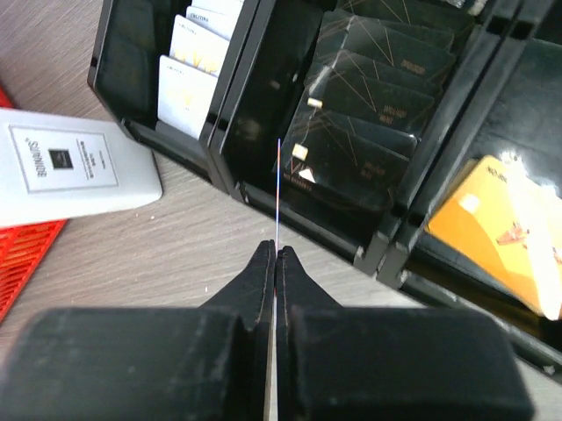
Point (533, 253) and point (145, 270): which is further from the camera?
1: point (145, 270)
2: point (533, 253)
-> 1
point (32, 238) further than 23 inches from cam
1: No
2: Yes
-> 1
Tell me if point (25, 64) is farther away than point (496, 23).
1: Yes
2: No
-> 1
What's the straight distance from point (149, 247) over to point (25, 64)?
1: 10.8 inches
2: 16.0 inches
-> 1
